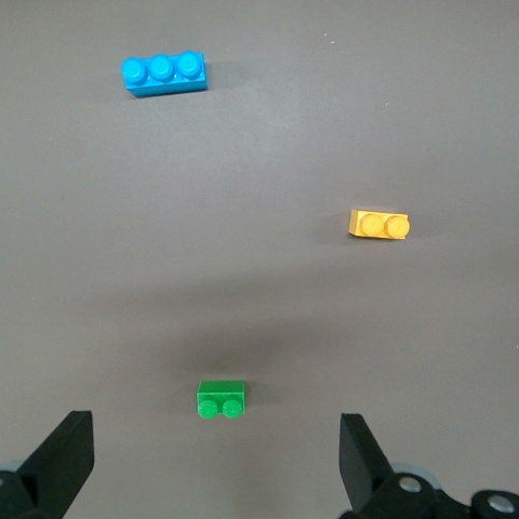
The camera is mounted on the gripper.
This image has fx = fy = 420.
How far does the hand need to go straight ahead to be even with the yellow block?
~35.0 cm.

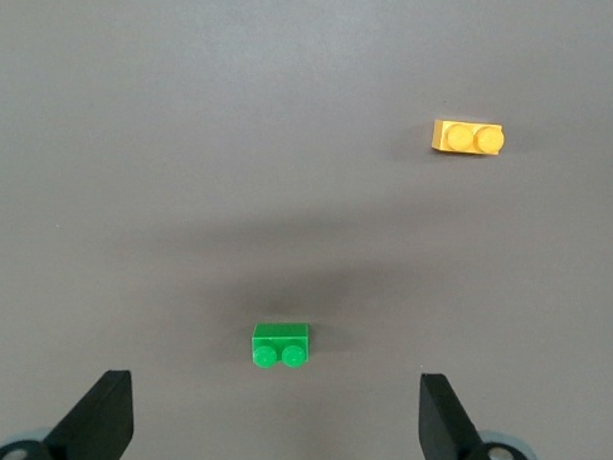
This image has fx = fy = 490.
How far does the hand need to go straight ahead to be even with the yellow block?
~33.7 cm.

